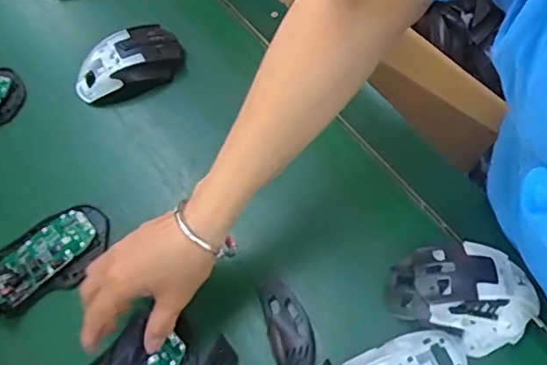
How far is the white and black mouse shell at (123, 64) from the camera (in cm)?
63.2
